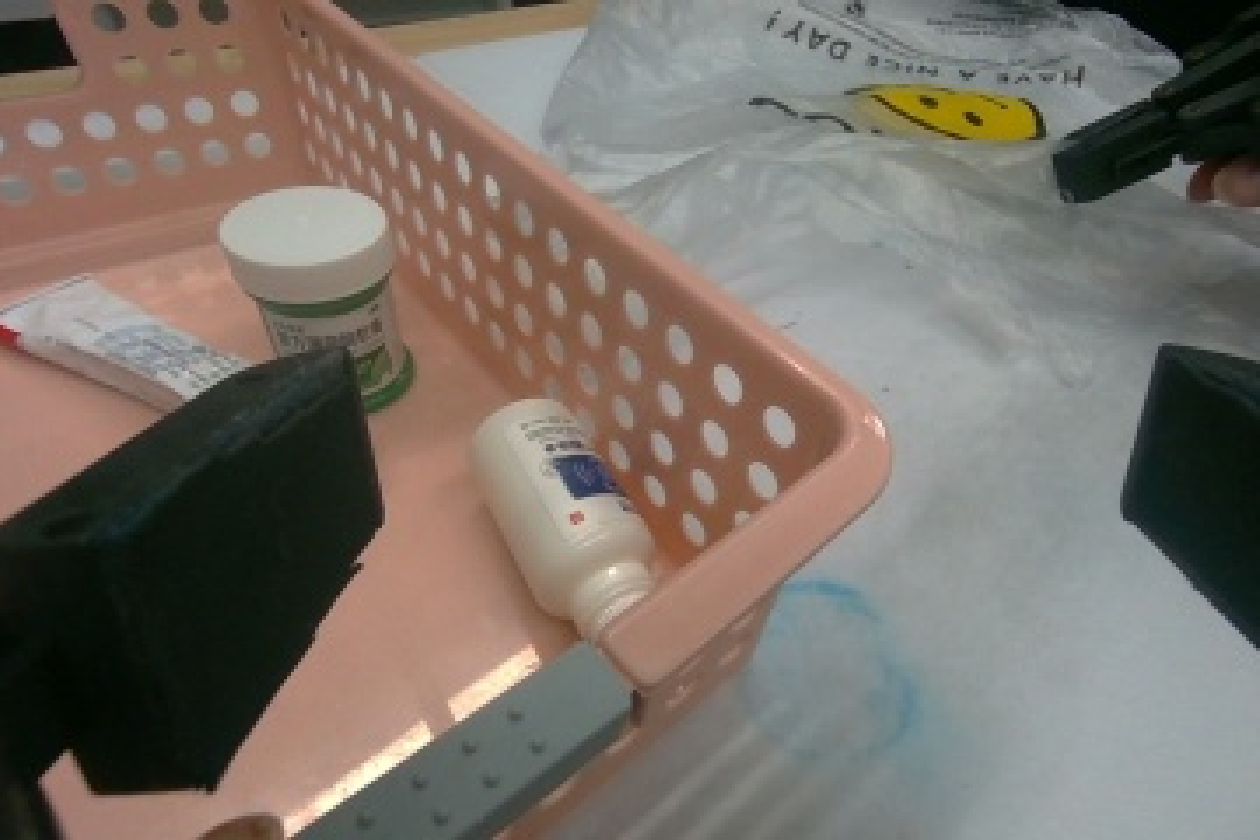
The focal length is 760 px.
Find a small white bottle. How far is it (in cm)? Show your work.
Position in the image: (558, 509)
Edge pixels: (508, 548), (615, 482)
Span in the image = √((615 − 508)² + (548 − 482)²) = 126 px
Physical span ≈ 3.0 cm
Depth = focal length × physical span ÷ span in the image = 760 × 3.0 ÷ 126 = 18.1 cm
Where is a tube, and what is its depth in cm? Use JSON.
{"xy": [113, 344], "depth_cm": 21.4}
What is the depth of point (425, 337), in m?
0.251
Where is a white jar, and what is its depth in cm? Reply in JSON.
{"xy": [313, 278], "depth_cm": 18.9}
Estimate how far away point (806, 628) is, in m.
0.198
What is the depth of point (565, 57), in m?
0.436
